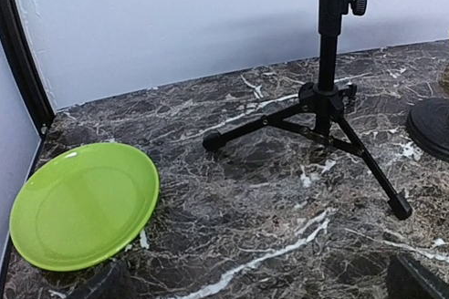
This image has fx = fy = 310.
Is the green plate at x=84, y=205 still farther away than 19cm along the line the tool tip is pointing? Answer in JSON.

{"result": false}

In which lateral direction, left or right, does the green plate sit relative to the gripper? Answer in JSON.

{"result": "left"}

